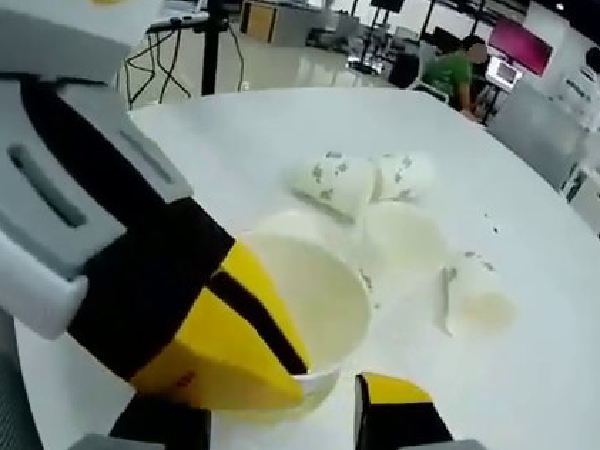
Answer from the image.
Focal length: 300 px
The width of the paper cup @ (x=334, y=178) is 8.2 cm.
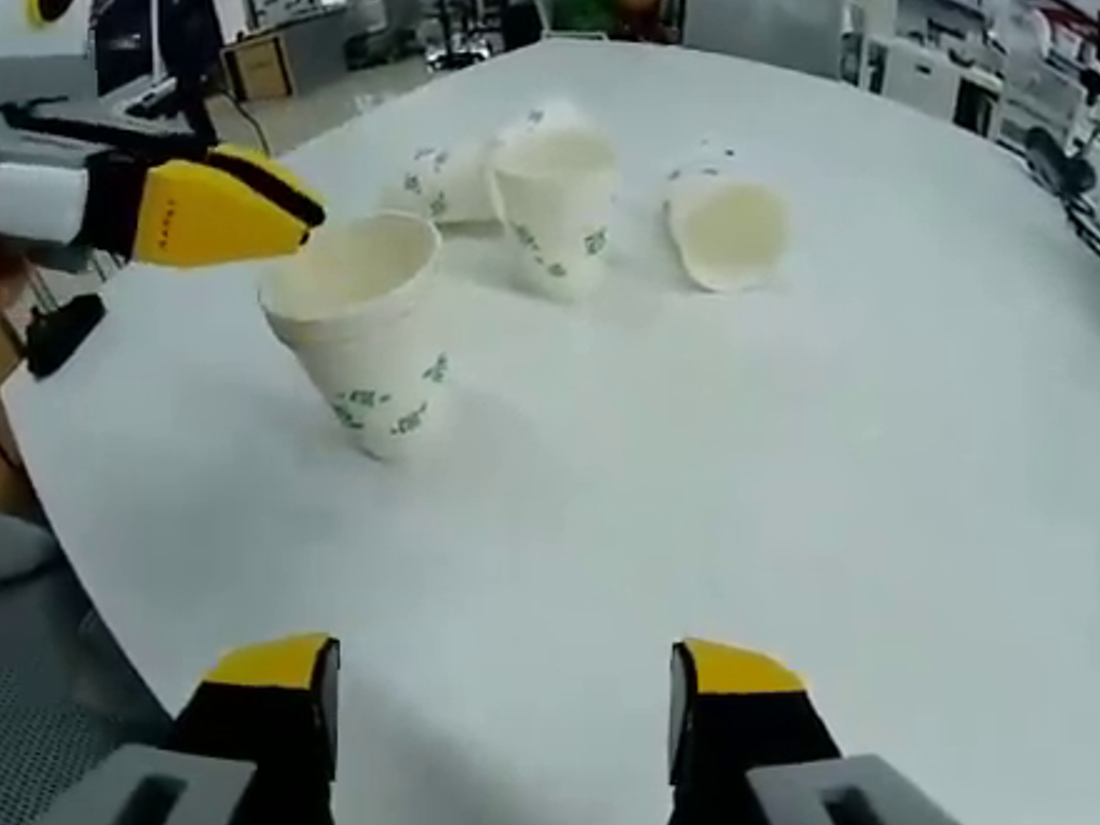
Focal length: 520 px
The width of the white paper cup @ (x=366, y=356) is 6.3 cm.
